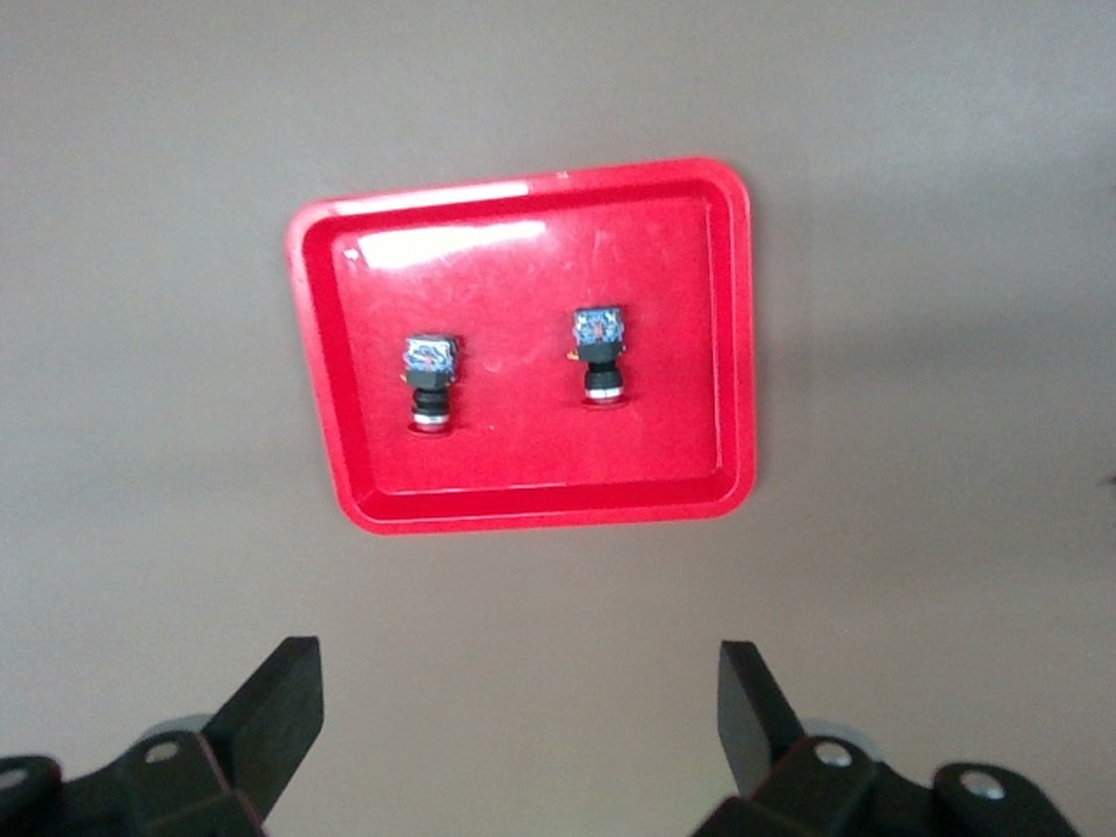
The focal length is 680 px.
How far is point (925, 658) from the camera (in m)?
0.579
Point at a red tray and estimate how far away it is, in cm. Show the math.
Position in the image: (482, 262)
Endpoints: (312, 375), (751, 332)
Apparent span = sqrt((751 - 312)**2 + (375 - 332)**2) = 441 px
True span ~ 33.2 cm
Depth = focal length * true span / apparent span = 680 * 33.2 / 441 = 51.2 cm
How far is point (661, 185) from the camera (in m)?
0.464
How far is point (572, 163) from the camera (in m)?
0.485
